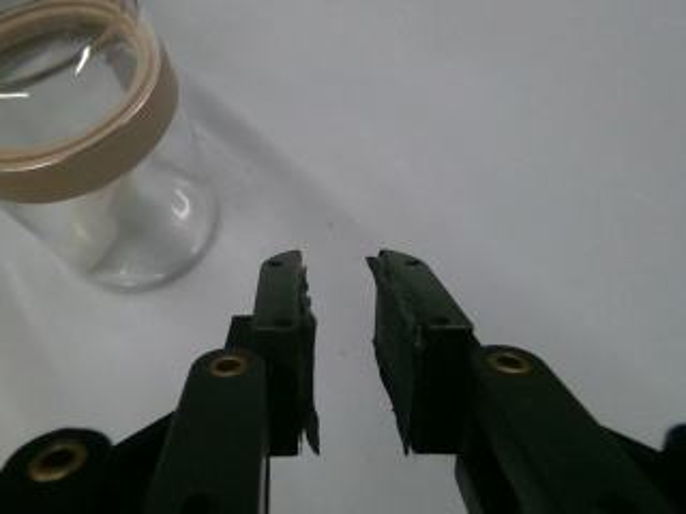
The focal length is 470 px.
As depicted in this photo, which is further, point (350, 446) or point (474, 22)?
point (474, 22)

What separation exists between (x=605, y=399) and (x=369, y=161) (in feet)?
0.48

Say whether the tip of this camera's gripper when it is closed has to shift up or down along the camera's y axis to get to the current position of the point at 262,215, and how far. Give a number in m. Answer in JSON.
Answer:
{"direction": "up", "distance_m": 0.027}

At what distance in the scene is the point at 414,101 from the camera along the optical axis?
0.26 metres

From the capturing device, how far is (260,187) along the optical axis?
235 mm

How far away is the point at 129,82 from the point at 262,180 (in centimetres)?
9.7

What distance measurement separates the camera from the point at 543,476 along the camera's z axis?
0.05 meters

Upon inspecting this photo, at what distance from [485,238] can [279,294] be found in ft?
0.53

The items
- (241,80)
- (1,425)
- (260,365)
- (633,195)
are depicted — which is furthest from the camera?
(241,80)

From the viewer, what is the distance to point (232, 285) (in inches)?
8.27

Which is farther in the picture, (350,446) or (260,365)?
(350,446)

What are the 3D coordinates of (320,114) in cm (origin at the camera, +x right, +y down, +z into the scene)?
(-1.3, -7.9, 25.8)

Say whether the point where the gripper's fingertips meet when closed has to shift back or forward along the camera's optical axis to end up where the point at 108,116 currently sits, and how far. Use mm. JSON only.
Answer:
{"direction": "forward", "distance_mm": 30}

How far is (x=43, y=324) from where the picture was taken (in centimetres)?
19.8

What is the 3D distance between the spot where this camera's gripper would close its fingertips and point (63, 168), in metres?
0.10

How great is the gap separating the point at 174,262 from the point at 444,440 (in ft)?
0.55

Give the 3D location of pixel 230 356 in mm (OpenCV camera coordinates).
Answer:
(-18, 15, 71)

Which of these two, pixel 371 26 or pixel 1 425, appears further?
pixel 371 26

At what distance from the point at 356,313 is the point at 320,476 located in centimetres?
6.7

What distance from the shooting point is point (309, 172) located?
9.45 inches

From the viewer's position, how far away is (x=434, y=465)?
180 mm

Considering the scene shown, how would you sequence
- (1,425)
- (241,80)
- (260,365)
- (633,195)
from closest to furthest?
(260,365) < (1,425) < (633,195) < (241,80)

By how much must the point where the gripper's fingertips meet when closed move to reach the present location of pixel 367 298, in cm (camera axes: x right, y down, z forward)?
(1.2, 1.2, 9.7)

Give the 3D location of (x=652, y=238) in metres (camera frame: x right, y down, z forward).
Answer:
(0.143, -0.008, 0.229)

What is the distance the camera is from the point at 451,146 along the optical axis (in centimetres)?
25.0

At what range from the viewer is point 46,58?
0.16 metres

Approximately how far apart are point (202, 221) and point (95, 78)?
0.09 meters
